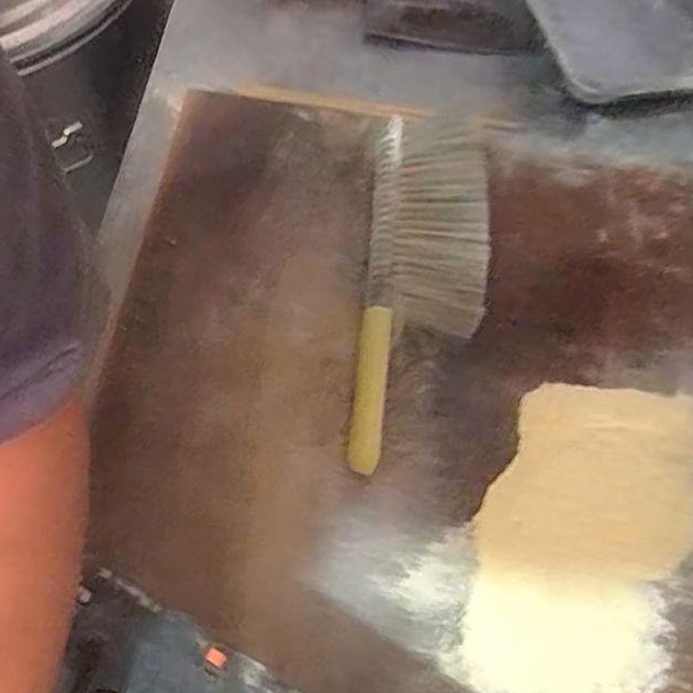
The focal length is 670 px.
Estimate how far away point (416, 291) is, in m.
0.480
